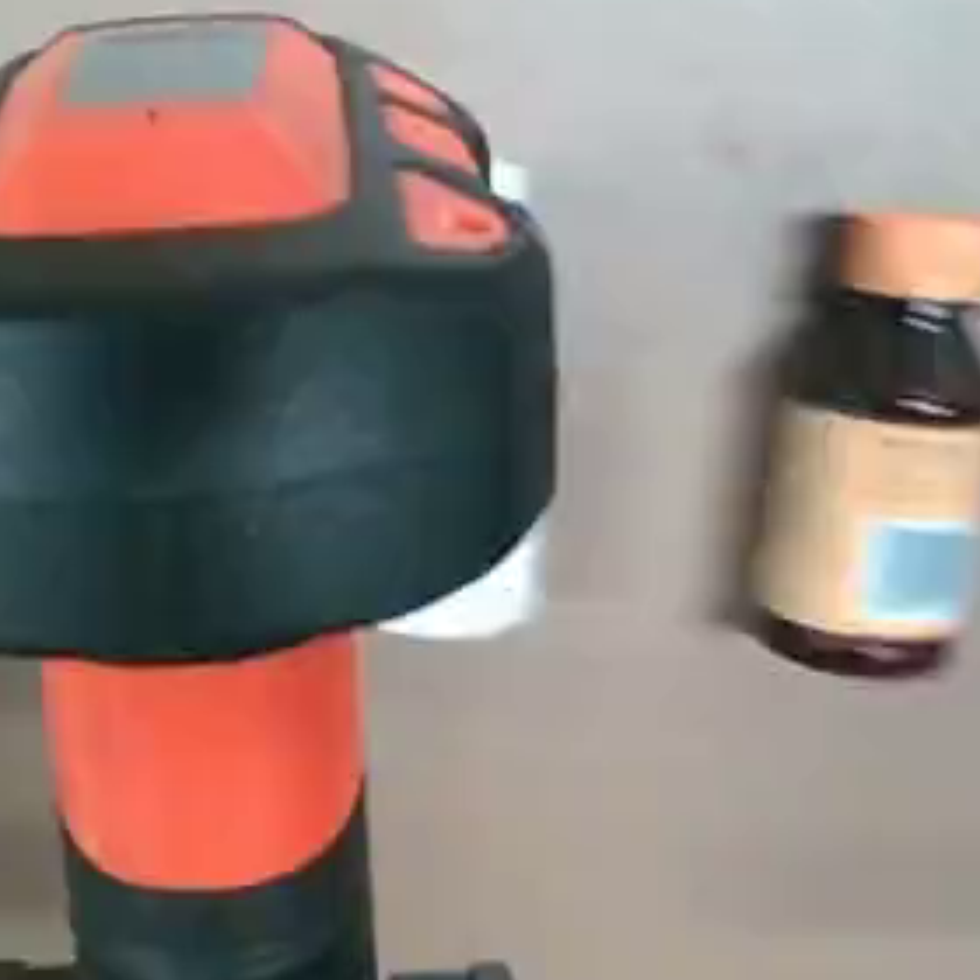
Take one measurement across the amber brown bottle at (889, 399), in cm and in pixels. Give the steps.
True size ≈ 9.8 cm
Endpoints: (849, 675), (917, 214)
Size in the image = √((917 − 849)² + (675 − 214)²) = 466 px
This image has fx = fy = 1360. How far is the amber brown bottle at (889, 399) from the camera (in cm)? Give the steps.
Depth = focal length × true size / size in the image = 1360 × 9.8 / 466 = 28.6 cm
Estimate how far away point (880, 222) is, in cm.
27.8
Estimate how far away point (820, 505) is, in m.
0.29
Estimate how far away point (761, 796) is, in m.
0.35
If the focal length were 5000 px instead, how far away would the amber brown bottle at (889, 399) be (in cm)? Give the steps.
Depth = focal length × true size / size in the image = 5000 × 9.8 / 466 = 105.2 cm
